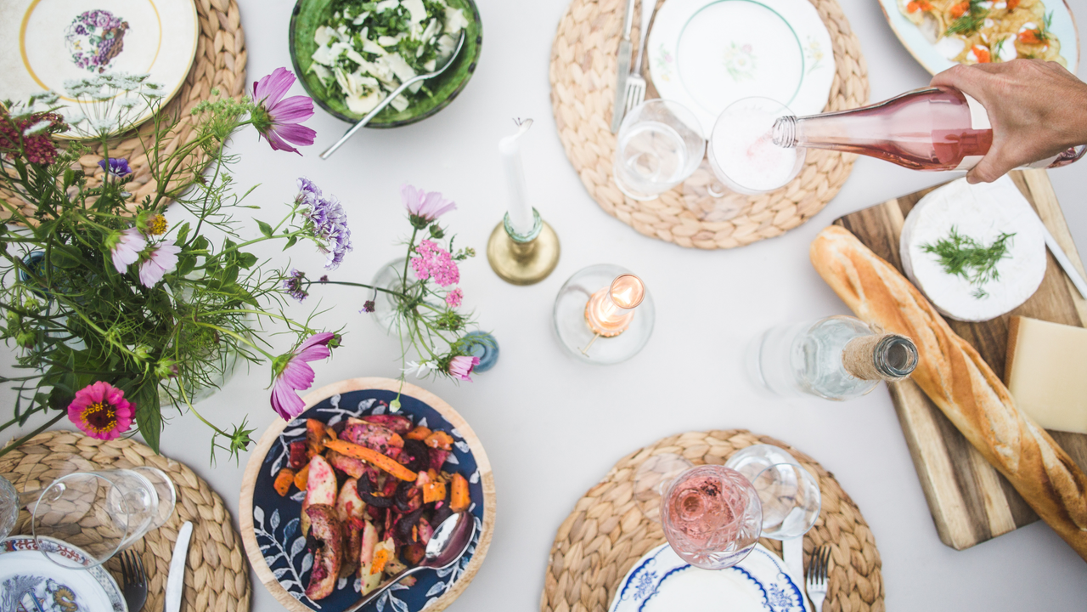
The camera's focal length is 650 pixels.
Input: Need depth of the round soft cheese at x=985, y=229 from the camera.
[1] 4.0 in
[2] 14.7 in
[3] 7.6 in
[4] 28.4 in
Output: 4
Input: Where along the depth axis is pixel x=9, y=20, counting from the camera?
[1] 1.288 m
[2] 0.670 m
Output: 2
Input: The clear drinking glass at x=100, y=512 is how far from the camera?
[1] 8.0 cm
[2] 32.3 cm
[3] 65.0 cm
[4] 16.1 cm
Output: 3
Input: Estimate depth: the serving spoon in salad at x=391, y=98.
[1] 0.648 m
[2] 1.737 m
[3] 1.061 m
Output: 1
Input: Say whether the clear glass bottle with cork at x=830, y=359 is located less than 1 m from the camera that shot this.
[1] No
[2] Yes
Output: 2
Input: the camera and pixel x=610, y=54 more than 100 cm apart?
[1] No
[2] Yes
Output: 1
